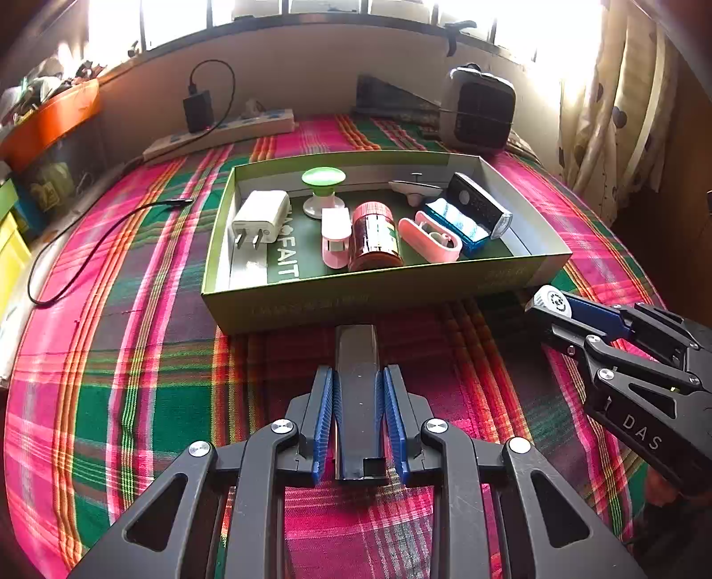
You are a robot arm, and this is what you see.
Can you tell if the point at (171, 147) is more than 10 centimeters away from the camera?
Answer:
Yes.
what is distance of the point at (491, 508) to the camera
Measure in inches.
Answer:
3.5 inches.
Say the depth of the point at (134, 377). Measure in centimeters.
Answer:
11.9 centimeters.
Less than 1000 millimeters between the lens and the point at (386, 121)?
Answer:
Yes.
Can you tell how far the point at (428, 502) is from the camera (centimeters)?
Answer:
9.5 centimeters.
